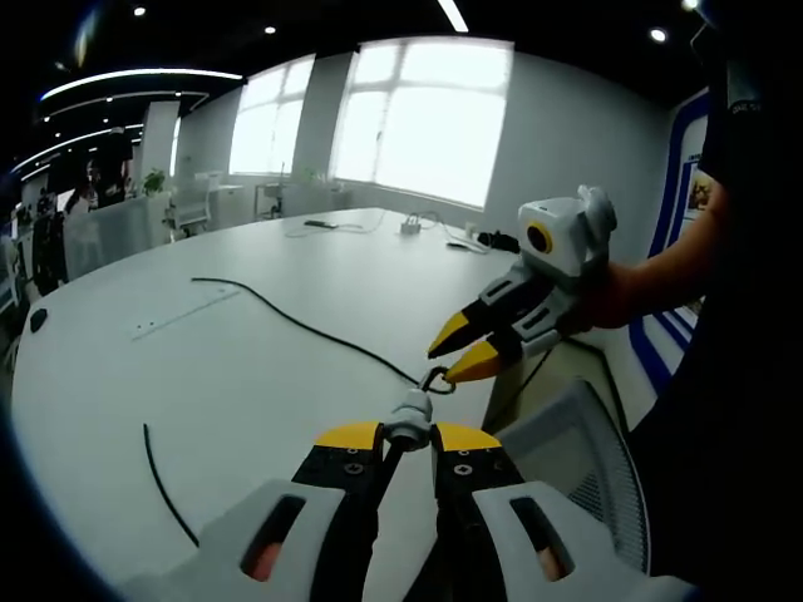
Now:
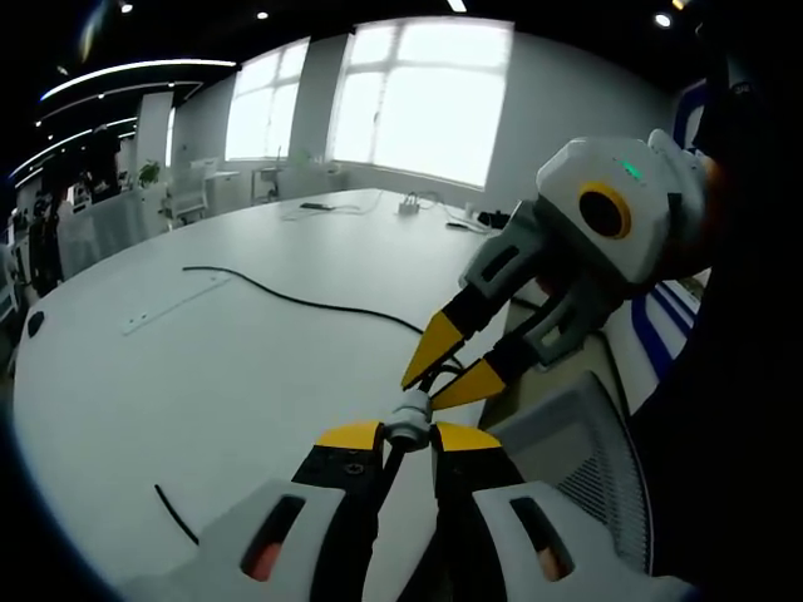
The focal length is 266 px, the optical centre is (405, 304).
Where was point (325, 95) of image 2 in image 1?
[329, 113]
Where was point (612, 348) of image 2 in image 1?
[611, 367]
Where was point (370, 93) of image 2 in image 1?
[374, 112]
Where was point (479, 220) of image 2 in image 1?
[479, 240]
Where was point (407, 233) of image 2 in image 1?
[408, 253]
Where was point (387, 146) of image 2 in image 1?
[389, 165]
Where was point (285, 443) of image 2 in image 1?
[291, 450]
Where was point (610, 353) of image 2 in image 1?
[608, 371]
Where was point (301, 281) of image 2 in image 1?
[306, 297]
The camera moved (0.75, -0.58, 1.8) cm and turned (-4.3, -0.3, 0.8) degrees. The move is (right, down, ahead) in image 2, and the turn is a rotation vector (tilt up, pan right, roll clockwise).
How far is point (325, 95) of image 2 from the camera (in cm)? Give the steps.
Same point in image 1: (329, 113)
Lens distortion: too large to triangulate
Estimated depth ≈ 234.2 cm
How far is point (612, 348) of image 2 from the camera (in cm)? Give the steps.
Same point in image 1: (611, 367)
Lens distortion: too large to triangulate
Estimated depth ≈ 189.1 cm
